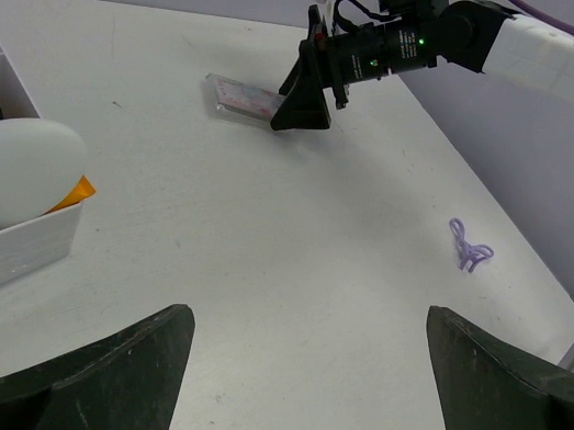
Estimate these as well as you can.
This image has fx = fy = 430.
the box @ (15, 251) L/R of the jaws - Left.
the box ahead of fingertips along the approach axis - 10.9 centimeters.
